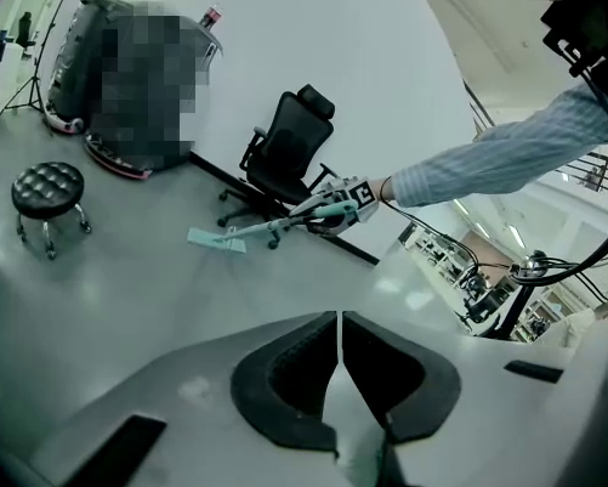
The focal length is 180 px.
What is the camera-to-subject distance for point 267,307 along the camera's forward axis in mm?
965

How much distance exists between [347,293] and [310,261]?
410 mm

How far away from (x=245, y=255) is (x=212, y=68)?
157.3cm

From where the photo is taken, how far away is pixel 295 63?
3.643 feet

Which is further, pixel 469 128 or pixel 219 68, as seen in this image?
pixel 469 128

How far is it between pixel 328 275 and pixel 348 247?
687 millimetres

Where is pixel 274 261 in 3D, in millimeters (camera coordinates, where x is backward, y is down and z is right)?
(-1295, 128, -204)

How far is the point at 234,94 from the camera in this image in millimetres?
1251

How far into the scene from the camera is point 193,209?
3.905 ft

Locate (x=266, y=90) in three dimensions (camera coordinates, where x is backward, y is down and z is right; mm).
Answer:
(-1245, -1261, -365)

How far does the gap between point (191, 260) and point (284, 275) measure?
1.894 ft

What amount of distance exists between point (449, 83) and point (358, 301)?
7.638ft

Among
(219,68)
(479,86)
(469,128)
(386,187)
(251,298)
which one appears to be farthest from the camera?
(479,86)

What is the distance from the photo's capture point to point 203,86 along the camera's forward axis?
1054mm

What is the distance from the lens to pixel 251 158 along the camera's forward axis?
49.88 inches

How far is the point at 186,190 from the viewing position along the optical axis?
128.2 centimetres

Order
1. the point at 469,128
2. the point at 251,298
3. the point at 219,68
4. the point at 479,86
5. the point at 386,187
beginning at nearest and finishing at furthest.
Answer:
the point at 386,187 < the point at 251,298 < the point at 219,68 < the point at 469,128 < the point at 479,86

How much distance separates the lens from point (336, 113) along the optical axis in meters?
1.34

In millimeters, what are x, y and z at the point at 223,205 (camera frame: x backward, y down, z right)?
(-1441, -293, -654)

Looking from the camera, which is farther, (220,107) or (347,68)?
(220,107)

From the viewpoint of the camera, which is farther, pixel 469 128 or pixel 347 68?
pixel 469 128

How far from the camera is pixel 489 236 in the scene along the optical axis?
443.6 cm

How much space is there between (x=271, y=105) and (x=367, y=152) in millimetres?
970
